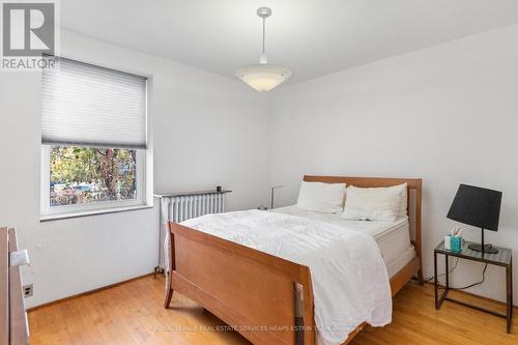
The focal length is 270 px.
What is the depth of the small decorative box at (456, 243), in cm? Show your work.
Edge pixels: (456, 235), (456, 252)
Physical size ≈ 14.3 cm
Size in pixels = 252 - 235 = 17 px
Distance from the camera = focal length × physical size / size in pixels = 270 × 14.3 / 17 = 227.1 cm
